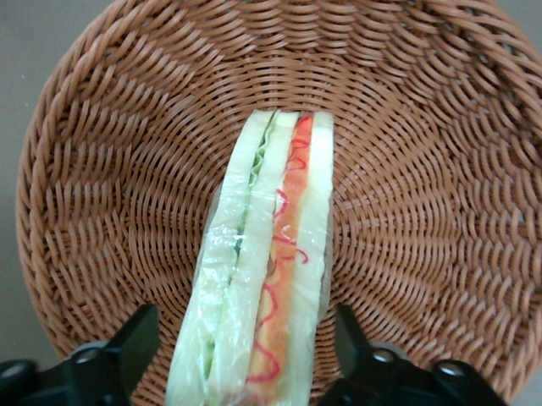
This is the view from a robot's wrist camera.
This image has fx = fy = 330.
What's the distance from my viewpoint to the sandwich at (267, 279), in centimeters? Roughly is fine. The sandwich at (267, 279) appears at a camera distance of 13 cm.
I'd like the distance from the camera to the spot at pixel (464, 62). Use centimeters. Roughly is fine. The estimated depth of the spot at pixel (464, 62) from the camera is 16 cm.
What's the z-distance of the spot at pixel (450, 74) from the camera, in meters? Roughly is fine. The camera sees the spot at pixel (450, 74) at a depth of 0.17 m.
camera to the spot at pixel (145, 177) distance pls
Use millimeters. The camera is separated from the spot at pixel (145, 177) by 212 mm.
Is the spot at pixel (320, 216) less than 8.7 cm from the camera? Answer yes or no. no
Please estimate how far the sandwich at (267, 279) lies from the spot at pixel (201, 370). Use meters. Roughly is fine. The Euclidean distance from the sandwich at (267, 279) to the spot at pixel (201, 370) measures 0.04 m.
